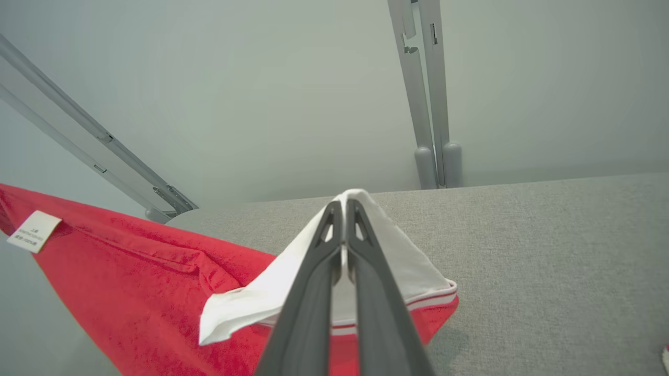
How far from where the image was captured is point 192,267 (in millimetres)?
230

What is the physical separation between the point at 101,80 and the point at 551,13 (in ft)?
3.422

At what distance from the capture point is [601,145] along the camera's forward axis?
1.702ft

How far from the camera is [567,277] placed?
24.3cm

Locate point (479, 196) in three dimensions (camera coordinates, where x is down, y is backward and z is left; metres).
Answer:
(0.012, -0.356, -0.201)

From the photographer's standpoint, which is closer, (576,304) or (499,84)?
(576,304)

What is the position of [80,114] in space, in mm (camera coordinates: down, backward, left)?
(-240, -808, 828)

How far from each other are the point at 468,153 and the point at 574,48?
0.267 m

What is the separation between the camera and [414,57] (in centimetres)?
48.4

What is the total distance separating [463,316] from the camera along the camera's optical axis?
251 millimetres

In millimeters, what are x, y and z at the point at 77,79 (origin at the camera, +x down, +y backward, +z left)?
(-315, -712, 745)

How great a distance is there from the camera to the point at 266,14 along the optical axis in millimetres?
486

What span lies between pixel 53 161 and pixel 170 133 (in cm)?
31.7

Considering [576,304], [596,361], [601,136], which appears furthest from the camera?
[601,136]

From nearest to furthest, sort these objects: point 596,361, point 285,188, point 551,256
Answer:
point 596,361 < point 551,256 < point 285,188

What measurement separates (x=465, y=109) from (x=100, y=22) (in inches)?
33.31

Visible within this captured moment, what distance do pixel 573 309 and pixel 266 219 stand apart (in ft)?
1.382

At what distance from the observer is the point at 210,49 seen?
56.3 centimetres

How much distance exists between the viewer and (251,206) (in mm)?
529

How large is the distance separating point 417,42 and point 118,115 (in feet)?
2.921

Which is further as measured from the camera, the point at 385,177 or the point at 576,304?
the point at 385,177

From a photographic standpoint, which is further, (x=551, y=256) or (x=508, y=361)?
(x=551, y=256)

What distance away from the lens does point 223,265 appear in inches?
9.10
